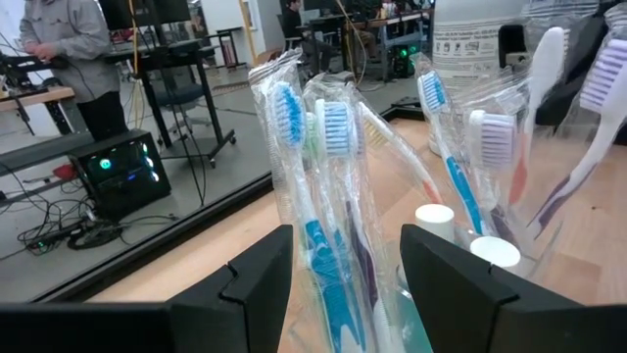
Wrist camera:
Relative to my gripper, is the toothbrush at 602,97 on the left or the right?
right
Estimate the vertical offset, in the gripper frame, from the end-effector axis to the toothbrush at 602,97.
3.9 cm up
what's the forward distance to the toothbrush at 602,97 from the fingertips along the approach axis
approx. 7.7 cm
